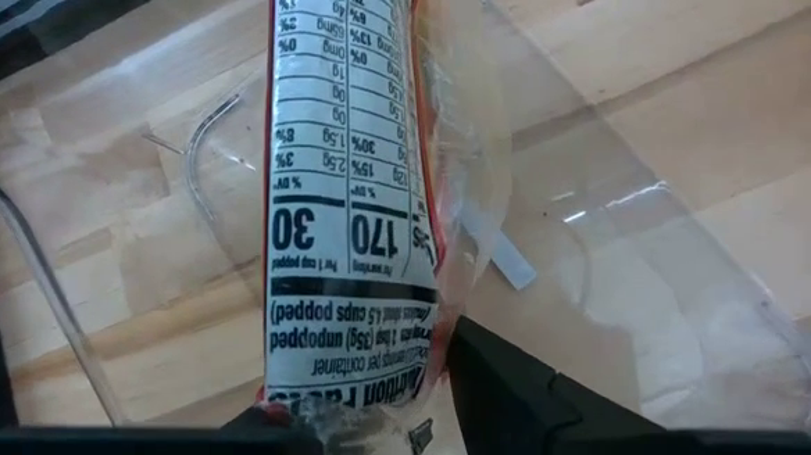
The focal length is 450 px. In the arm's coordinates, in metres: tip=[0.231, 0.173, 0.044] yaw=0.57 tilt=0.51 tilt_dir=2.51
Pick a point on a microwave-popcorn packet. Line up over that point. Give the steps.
Microwave-popcorn packet: at (345, 208)
Where the gripper would land: (430, 324)
Offset right in the image ≈ -0.005 m
Offset up in the image ≈ 0.021 m
Image right, in the arm's axes = (cos(yaw), sin(yaw)) = (cos(0.57), sin(0.57)) = (0.842, 0.540)
Image up, in the arm's axes = (-sin(yaw), cos(yaw)) = (-0.540, 0.842)
Move = offset right · image right + offset up · image up = -0.005 · (0.842, 0.540) + 0.021 · (-0.540, 0.842) = (-0.016, 0.015) m
Target = tip + move = (0.231, 0.173) + (-0.016, 0.015) = (0.215, 0.188) m
Distance to move = √((-0.016)² + 0.015²) = 0.022 m
Lined up before moving (within 0.02 m)? 0.022 ≥ 0.02, so no
